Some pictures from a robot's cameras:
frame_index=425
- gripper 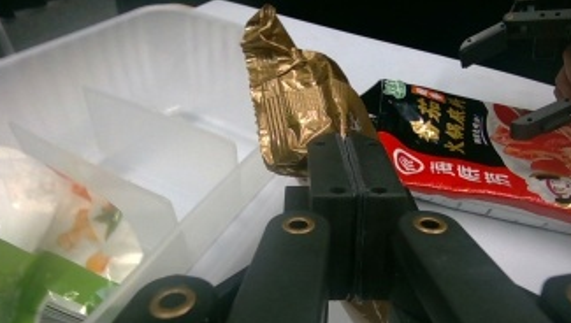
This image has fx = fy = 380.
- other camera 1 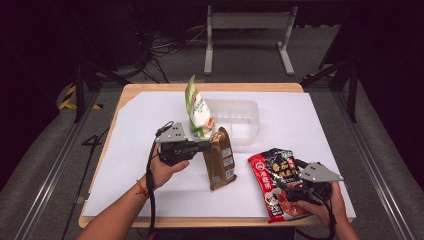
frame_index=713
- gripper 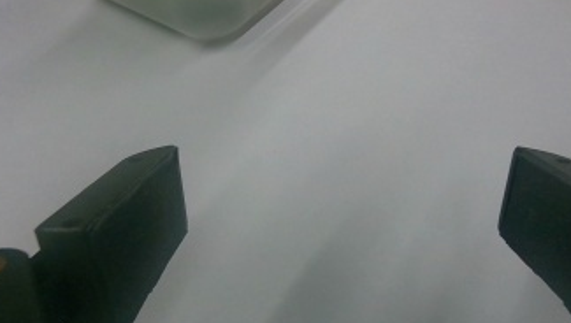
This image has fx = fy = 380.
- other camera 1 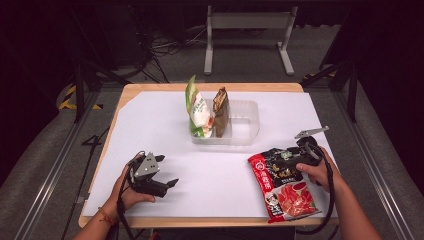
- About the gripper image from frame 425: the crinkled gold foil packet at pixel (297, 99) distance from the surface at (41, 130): 21.3 centimeters
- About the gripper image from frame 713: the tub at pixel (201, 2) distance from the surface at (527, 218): 17.5 centimeters
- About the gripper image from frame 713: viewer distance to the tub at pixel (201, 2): 19.6 centimeters
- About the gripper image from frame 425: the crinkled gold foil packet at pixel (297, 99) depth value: 13.5 centimeters
